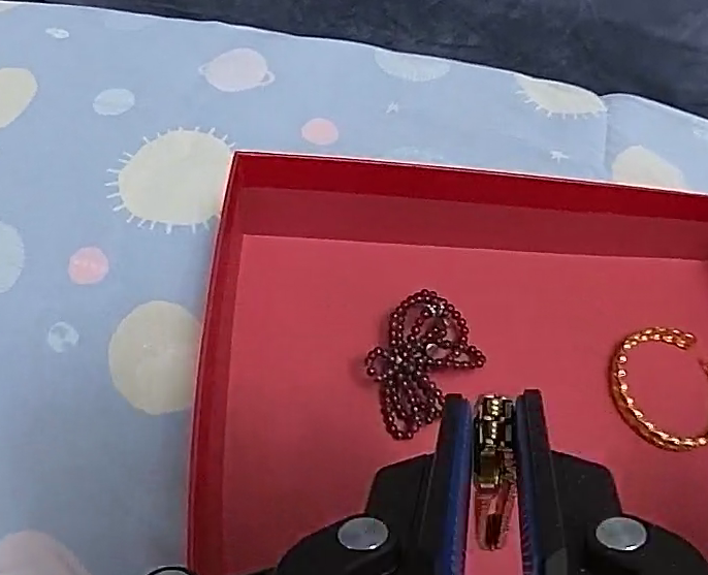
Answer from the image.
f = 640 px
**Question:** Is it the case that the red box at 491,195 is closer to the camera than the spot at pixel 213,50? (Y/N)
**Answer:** Y.

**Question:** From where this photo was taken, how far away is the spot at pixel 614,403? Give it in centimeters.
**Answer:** 24.6 cm.

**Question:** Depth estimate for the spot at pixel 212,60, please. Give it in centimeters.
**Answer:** 34.3 cm.

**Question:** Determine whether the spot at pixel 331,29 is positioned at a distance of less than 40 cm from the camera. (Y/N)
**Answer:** N.

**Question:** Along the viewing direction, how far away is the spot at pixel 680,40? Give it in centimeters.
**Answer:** 68.3 cm.

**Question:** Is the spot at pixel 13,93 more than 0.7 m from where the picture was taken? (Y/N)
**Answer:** N.

